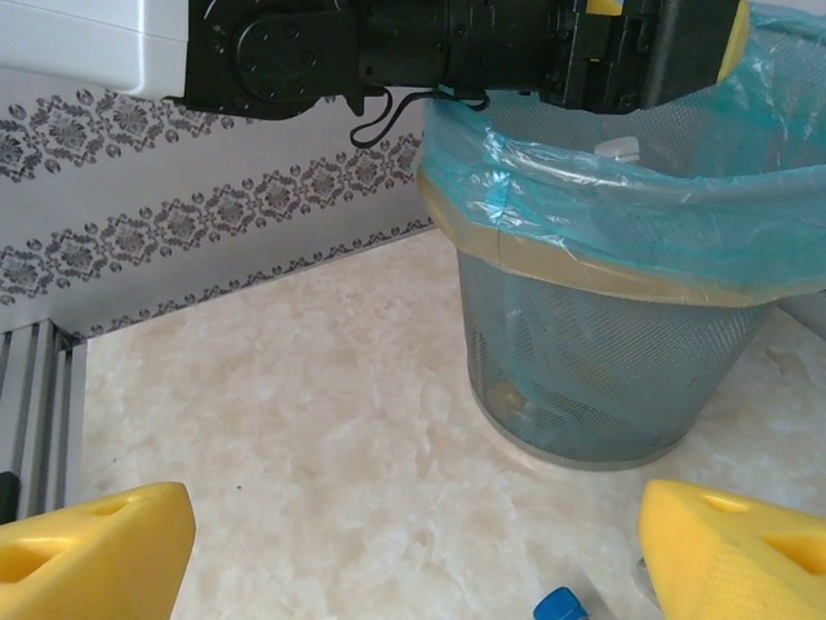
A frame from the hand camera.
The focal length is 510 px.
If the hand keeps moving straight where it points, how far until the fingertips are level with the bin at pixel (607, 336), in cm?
19.5 centimeters

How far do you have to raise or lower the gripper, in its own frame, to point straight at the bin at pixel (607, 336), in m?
down by 0.069 meters

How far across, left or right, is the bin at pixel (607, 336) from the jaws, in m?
right by 0.115 meters

